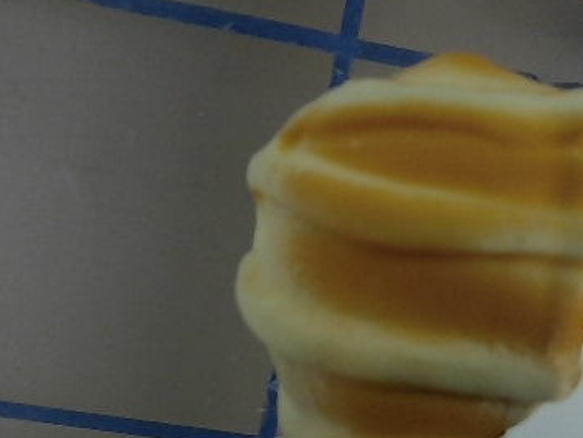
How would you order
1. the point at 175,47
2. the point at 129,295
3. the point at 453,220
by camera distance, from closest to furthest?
1. the point at 453,220
2. the point at 175,47
3. the point at 129,295

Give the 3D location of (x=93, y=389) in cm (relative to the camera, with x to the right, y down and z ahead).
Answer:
(-11.2, 9.6, 45.5)

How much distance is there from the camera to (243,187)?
0.421 m

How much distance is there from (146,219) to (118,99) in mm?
66

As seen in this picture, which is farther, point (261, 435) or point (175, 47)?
point (261, 435)

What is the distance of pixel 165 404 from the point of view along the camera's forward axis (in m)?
0.458

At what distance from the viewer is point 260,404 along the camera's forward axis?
460 mm

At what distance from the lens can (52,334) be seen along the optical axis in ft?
1.457

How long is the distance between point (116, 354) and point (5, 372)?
0.062m

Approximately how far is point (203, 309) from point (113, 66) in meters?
0.143

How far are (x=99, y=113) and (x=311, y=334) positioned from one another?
0.325 meters

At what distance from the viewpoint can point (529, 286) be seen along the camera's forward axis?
106mm

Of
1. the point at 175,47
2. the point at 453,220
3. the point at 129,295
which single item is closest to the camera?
the point at 453,220

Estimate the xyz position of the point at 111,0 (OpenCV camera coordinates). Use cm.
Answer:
(-9.1, -11.1, 39.0)

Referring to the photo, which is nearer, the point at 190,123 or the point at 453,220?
the point at 453,220

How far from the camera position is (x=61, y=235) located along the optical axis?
16.80 inches

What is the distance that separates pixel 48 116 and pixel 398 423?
340 millimetres

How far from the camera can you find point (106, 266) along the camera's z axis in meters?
0.433

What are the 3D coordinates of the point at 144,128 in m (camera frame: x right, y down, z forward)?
(-0.077, -0.048, 0.410)

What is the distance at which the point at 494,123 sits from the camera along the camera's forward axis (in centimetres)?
10.7

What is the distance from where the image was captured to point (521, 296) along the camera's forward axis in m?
0.106

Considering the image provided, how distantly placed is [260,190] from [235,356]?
346 millimetres

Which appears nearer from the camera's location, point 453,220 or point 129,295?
point 453,220
